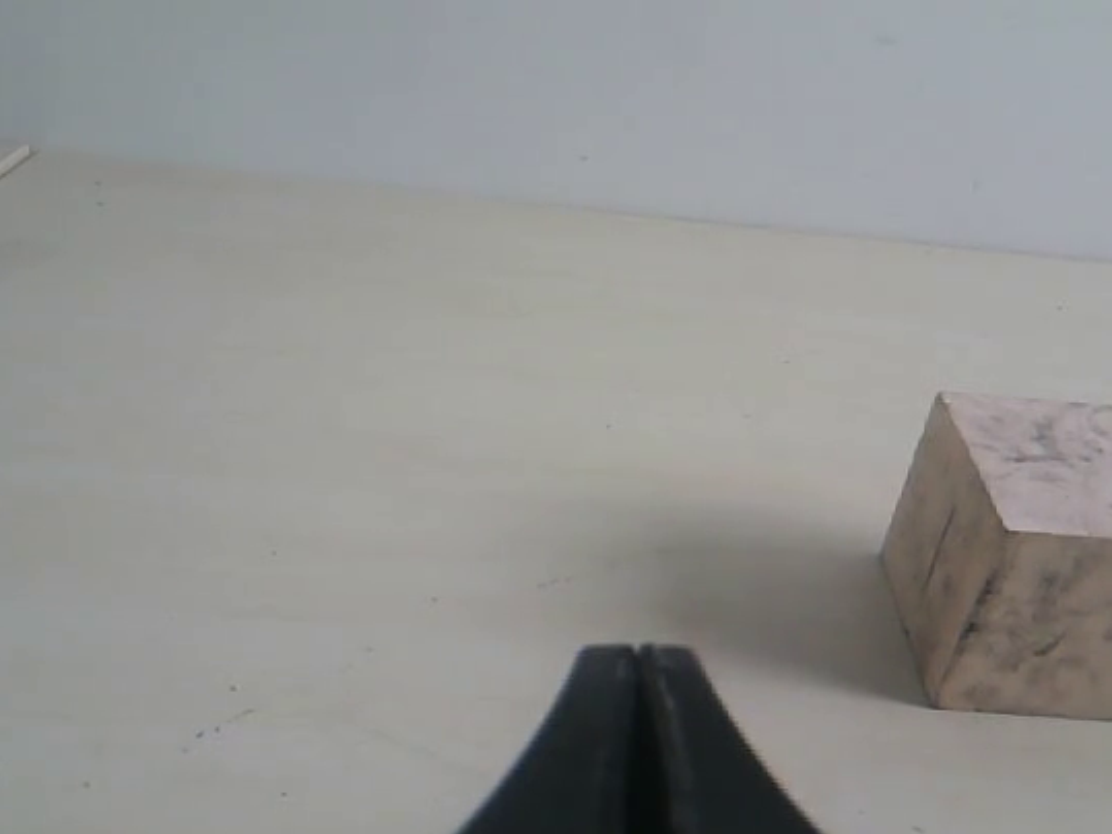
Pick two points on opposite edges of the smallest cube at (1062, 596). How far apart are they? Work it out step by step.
Real span ≈ 10.4 cm
Opposite edges: (1053, 714), (1078, 403)
Span in the image = sqrt((1078 - 1053)^2 + (714 - 403)^2) = 312 px
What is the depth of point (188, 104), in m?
0.65
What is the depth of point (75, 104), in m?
0.65
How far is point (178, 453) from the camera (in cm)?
42.3
